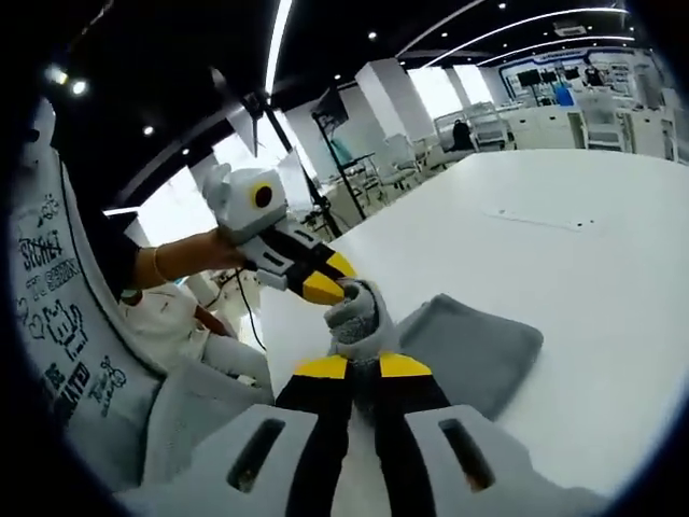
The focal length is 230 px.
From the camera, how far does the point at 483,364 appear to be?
210mm

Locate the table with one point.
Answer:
[603, 268]

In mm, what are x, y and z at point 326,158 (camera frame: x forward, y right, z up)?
(4683, -629, 2035)

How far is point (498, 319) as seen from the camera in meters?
0.25

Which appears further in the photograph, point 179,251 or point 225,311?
point 225,311

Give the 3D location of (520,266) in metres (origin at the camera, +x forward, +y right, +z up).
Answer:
(0.302, 0.270, -0.024)

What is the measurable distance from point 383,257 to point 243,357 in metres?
0.85

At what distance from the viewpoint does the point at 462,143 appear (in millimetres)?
2322

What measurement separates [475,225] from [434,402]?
493 millimetres

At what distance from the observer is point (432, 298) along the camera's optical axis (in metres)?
0.34

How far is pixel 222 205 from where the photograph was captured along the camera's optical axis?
0.667 ft

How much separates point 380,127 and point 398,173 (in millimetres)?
2400

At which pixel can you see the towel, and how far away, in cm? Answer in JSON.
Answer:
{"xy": [475, 340], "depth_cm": 24.4}

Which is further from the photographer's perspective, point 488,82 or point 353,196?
point 488,82

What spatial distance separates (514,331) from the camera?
0.725 feet

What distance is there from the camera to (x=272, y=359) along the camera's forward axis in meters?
0.40

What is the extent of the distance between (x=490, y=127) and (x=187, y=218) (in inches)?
220.38

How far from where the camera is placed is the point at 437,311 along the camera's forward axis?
31.9cm

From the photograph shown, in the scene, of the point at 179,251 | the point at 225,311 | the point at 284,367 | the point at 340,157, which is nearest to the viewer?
the point at 179,251
